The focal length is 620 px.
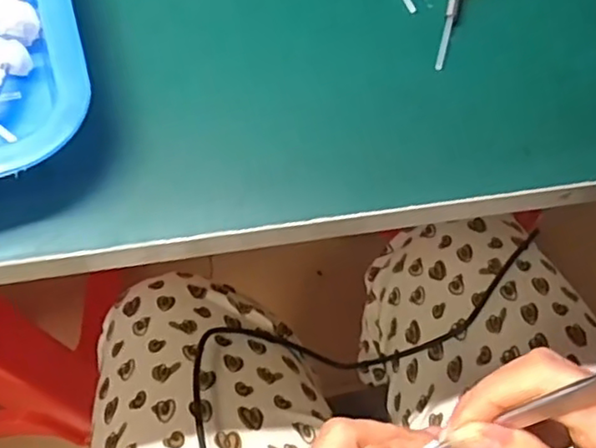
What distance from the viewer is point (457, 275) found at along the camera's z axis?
532mm

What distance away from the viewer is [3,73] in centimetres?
29.8

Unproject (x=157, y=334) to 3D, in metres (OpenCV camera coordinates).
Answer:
(-0.114, 0.091, 0.522)

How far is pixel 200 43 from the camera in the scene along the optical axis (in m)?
0.321

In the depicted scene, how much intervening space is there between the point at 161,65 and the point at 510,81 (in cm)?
17.6

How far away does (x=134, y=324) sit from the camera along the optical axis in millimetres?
535

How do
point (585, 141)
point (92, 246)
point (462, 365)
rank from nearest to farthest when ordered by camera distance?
point (92, 246) → point (585, 141) → point (462, 365)

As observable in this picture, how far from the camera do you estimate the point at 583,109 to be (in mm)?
306

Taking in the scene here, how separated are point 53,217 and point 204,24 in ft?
0.407

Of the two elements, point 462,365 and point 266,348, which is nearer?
point 462,365

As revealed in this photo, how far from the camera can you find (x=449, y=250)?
55.2 cm

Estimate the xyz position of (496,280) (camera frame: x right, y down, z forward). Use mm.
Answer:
(167, 47, 515)

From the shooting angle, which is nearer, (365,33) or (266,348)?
(365,33)

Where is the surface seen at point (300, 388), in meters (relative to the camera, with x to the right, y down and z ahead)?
(0.002, 0.134, 0.514)

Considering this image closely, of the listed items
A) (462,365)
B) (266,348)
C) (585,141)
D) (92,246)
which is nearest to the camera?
(92,246)

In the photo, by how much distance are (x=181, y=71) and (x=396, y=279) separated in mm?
324

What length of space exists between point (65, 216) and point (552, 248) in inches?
36.32

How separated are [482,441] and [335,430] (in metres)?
0.066

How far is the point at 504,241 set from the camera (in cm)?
54.4

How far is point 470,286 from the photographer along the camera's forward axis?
0.519 metres

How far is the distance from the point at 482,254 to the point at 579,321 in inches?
3.75

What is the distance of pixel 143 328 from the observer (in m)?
0.529

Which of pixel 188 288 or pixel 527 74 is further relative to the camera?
pixel 188 288
